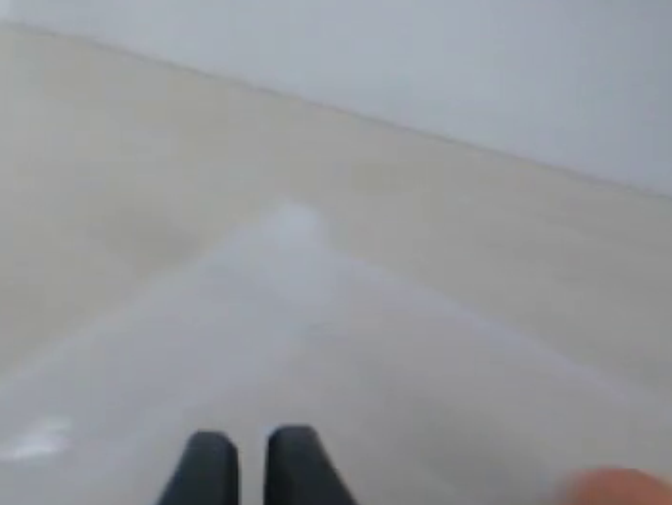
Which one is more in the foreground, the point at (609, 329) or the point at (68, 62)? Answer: the point at (609, 329)
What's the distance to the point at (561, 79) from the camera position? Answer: 57.2 centimeters
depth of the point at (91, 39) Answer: 87.7 centimeters
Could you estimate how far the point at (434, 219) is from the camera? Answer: 57.6 centimeters
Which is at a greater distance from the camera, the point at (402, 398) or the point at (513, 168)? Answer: the point at (513, 168)
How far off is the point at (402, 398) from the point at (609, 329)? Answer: 11.3 centimeters
